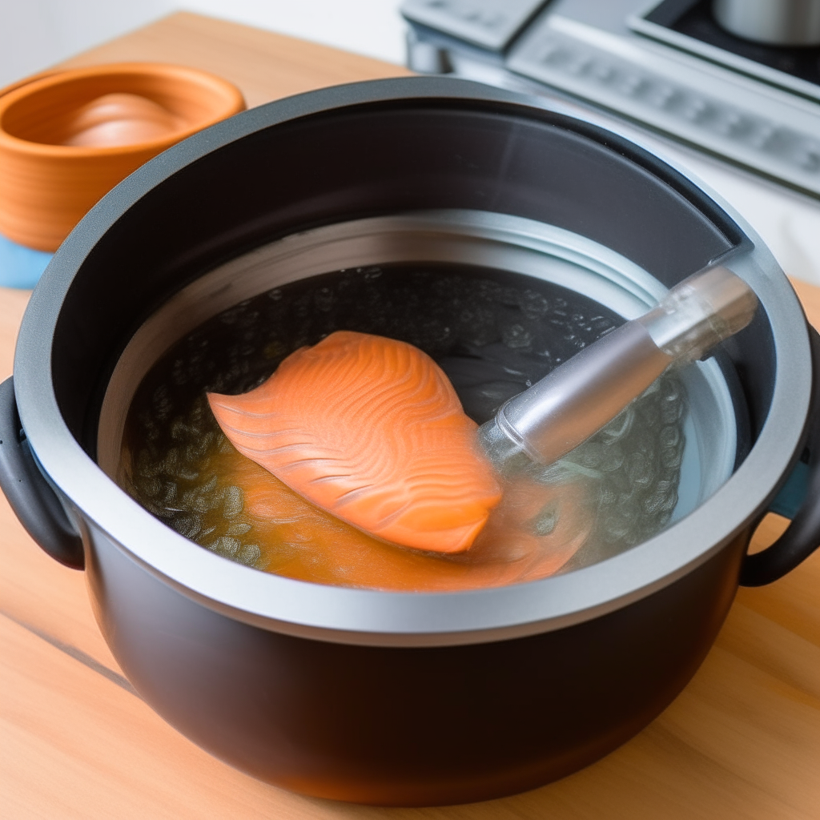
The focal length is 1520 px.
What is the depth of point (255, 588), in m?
0.46
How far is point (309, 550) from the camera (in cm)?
56.9
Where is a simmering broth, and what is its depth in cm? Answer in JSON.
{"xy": [480, 371], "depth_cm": 64.2}
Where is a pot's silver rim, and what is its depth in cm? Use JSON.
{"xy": [399, 606], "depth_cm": 45.1}
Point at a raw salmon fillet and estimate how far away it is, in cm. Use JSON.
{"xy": [368, 441], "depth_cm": 58.9}
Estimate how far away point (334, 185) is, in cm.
66.8
